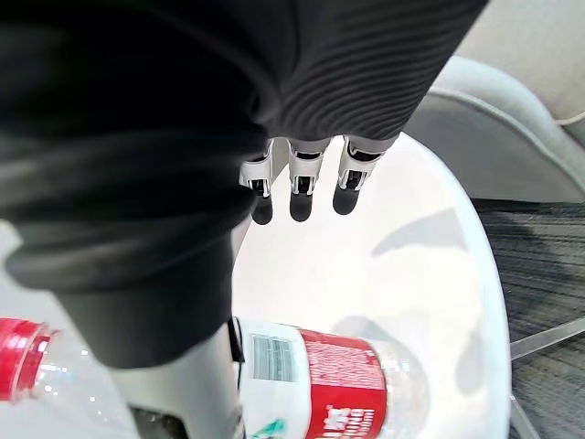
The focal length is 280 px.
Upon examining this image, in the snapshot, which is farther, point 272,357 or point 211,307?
point 272,357

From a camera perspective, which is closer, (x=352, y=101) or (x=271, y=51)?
(x=271, y=51)

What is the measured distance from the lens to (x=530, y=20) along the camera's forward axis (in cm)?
32.3

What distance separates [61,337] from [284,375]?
0.11 meters

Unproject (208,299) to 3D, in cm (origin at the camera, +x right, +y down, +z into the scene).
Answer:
(-1.7, 1.5, 6.1)

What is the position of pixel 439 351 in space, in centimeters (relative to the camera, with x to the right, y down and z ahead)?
(8.9, 7.0, 16.0)

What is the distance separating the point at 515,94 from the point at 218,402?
41.7 cm

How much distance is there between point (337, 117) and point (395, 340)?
16.4 centimetres

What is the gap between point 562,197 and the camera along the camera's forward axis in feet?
1.38

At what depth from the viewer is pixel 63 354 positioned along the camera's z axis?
0.13m

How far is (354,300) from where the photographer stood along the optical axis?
24.2cm

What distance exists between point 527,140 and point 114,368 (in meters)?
0.45

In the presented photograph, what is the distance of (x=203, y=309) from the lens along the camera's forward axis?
6.0cm

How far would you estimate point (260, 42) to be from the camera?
0.04 meters

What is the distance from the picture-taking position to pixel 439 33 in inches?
1.97

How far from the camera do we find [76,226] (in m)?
0.04

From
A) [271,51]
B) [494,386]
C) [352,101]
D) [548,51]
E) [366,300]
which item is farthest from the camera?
[548,51]

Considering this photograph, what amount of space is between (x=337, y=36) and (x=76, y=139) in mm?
44

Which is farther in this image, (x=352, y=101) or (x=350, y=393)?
(x=350, y=393)

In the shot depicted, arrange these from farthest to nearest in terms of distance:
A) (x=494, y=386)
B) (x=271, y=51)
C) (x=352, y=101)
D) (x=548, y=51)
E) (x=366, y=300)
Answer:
(x=548, y=51) > (x=366, y=300) > (x=494, y=386) > (x=352, y=101) > (x=271, y=51)

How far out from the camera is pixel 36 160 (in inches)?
1.48

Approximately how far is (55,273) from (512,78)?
45.7 cm

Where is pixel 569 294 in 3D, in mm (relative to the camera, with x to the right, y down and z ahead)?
(549, 124, 524)
